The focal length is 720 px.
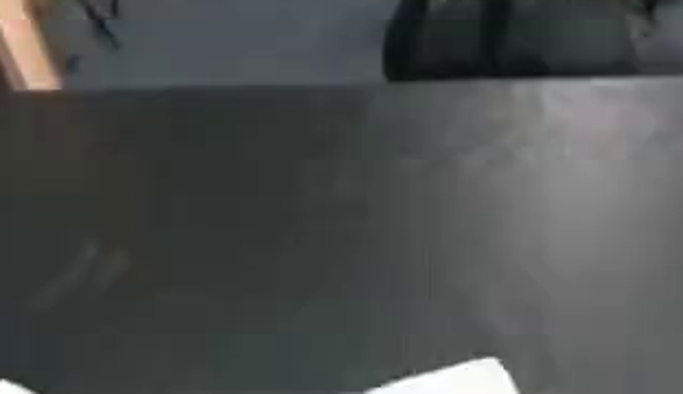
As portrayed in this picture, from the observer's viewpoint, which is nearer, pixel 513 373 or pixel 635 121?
pixel 513 373

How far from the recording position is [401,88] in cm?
48.9

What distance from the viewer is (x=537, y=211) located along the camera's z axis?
333mm

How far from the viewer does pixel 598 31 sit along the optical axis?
150.5cm

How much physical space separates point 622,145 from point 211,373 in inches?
9.83

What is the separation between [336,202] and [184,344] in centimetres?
11.4

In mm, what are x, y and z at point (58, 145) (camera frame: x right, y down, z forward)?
(-169, -30, 469)

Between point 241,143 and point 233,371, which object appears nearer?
point 233,371

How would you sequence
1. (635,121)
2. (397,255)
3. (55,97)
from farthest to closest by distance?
(55,97) > (635,121) > (397,255)

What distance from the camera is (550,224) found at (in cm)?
32.2

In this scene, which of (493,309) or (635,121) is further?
(635,121)

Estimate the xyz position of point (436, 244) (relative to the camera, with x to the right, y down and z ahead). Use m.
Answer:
(0.044, 0.021, 0.321)

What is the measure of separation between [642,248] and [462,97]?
7.61 inches

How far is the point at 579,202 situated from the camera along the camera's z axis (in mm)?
336

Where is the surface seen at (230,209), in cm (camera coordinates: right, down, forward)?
(-5.3, 0.7, 37.1)

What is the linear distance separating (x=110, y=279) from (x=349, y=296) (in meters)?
0.11

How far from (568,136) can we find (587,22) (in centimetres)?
124.0

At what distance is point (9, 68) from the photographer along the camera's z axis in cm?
109.6

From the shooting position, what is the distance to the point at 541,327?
262 millimetres

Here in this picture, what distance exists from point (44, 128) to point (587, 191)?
0.35 metres

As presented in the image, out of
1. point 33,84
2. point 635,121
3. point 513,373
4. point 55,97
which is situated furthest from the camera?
point 33,84

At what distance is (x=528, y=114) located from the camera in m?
0.43

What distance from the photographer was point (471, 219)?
33.4 cm
